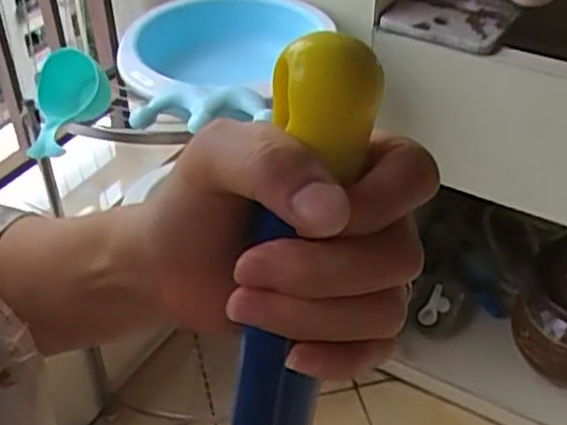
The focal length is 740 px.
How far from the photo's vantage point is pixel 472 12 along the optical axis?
116.1 centimetres

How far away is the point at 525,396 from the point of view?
5.046 ft

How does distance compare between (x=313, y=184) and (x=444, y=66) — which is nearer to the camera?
(x=313, y=184)

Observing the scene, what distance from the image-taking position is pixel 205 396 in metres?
1.566

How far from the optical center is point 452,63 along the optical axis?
1.110 metres

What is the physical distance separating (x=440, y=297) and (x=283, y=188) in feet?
5.174

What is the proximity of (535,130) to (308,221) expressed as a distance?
1.014 metres

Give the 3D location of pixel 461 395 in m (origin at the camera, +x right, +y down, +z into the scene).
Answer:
(0.376, 0.389, 1.567)

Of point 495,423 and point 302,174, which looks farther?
point 495,423

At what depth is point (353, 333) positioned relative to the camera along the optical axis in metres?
0.232

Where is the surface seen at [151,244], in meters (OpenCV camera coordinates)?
(-0.048, 0.012, 0.266)

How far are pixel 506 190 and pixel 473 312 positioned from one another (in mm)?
504

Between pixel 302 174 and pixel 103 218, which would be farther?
pixel 103 218

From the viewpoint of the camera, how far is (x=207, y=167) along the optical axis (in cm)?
22.7

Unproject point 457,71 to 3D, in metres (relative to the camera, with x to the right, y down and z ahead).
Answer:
(0.263, -0.214, 1.118)

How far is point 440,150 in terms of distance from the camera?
1229 millimetres

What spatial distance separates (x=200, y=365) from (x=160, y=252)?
1.349 meters

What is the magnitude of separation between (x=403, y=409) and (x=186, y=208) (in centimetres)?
141.1

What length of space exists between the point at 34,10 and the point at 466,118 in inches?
28.43

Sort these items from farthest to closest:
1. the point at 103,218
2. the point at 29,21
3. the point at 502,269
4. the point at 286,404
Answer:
the point at 502,269 > the point at 29,21 > the point at 103,218 > the point at 286,404

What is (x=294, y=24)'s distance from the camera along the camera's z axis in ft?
3.395

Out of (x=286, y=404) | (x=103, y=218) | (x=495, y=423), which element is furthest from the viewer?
(x=495, y=423)

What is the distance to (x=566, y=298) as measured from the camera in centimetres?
140.0
